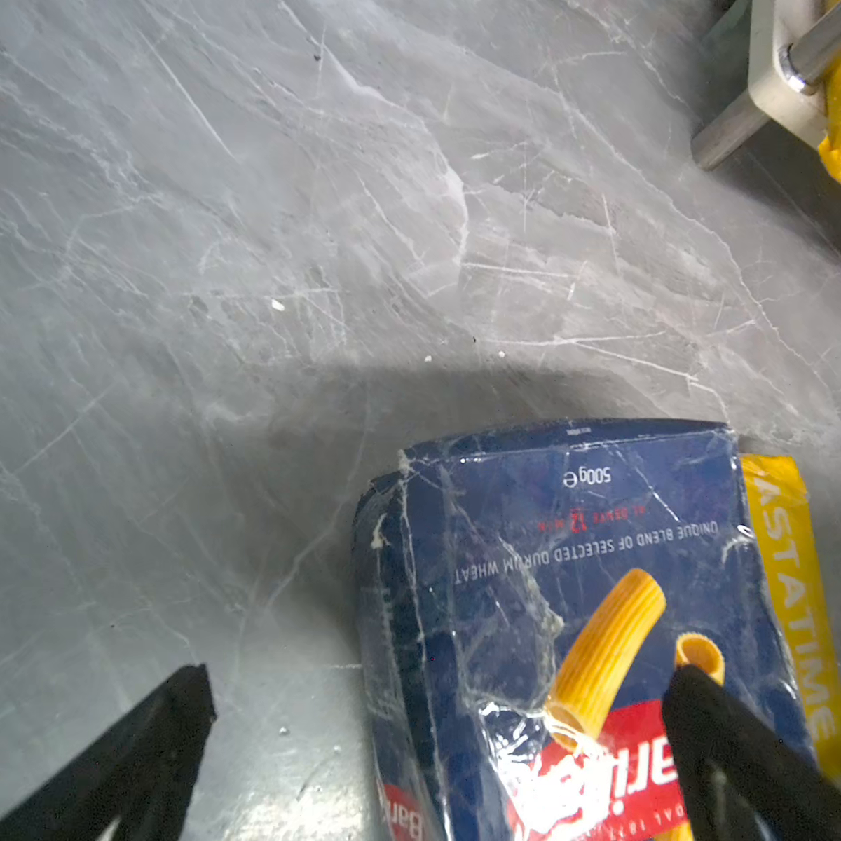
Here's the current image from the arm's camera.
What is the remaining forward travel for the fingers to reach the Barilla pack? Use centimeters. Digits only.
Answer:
5.6
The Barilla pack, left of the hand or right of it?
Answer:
right
